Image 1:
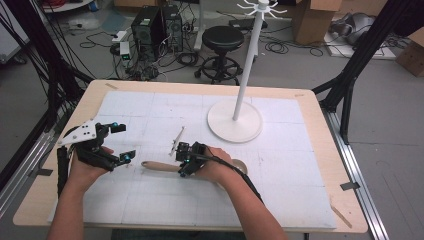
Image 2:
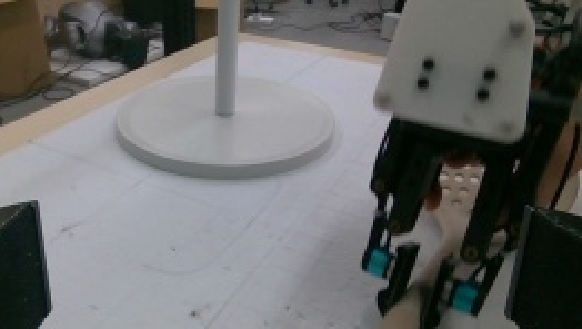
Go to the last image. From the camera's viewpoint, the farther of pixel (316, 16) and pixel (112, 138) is pixel (316, 16).
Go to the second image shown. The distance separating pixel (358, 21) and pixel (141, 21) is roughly 148.3 cm.
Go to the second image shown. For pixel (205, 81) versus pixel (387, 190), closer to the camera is pixel (387, 190).
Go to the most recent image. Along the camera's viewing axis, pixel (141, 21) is 285.8 cm out.
